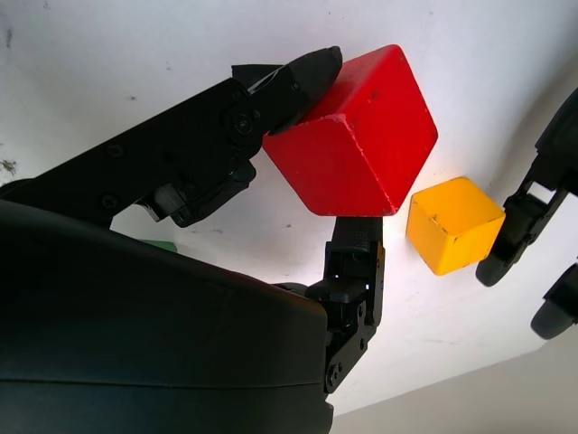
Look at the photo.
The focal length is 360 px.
Side to side, the width of the block at (454, 223) is about 6.9 centimeters.
Seen from the camera, the block at (454, 223) lies at a depth of 23.8 centimeters.
